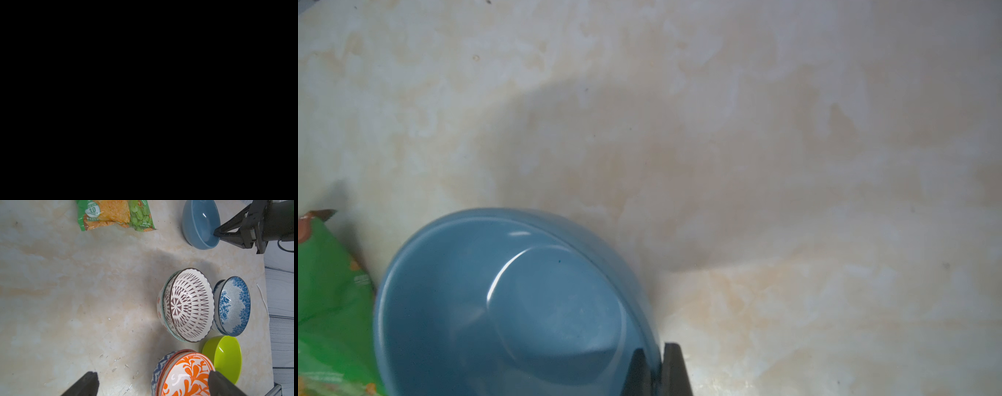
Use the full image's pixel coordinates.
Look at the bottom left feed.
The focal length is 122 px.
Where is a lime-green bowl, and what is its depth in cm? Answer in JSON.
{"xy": [225, 358], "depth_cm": 30.8}
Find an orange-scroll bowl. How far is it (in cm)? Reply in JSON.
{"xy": [185, 378], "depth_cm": 23.4}
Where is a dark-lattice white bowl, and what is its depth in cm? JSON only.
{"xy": [191, 305], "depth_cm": 25.0}
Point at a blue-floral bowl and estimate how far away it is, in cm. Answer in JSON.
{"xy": [235, 305], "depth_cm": 29.1}
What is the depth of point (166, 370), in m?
0.177
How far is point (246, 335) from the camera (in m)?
0.429
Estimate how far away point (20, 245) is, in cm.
15.1
